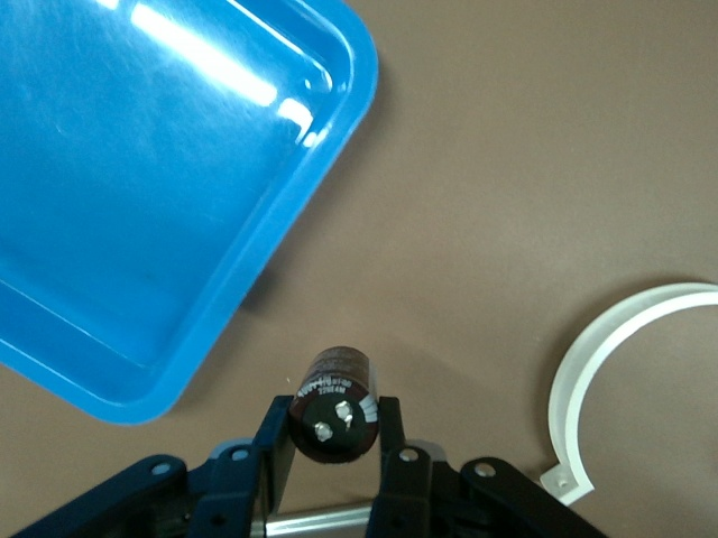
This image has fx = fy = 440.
Q1. What is the distance between the camera and the spot at 304,388?
Options: 14.5 cm | 7.6 cm | 4.0 cm | 27.8 cm
A1. 14.5 cm

Q2. What is the distance between the camera and the spot at 192,393?
Options: 13.4 cm | 28.1 cm | 9.3 cm | 19.4 cm
A2. 28.1 cm

Q3. What is the distance between the camera and the spot at 613,475?
Options: 15.8 cm | 29.5 cm
A3. 29.5 cm

Q4. What is the distance between the camera and the spot at 252,231?
Options: 23.3 cm | 37.0 cm
A4. 23.3 cm

Q5. What is the distance between the camera and the spot at 439,277?
Options: 26.6 cm | 46.5 cm | 81.2 cm
A5. 26.6 cm

Q6. What is the distance between the camera and the spot at 180,62?
Options: 24.0 cm | 5.4 cm | 50.4 cm | 11.4 cm
A6. 24.0 cm

Q7. Distance of the spot at 416,123 from the lens?
Options: 11.9 cm | 24.8 cm
A7. 24.8 cm

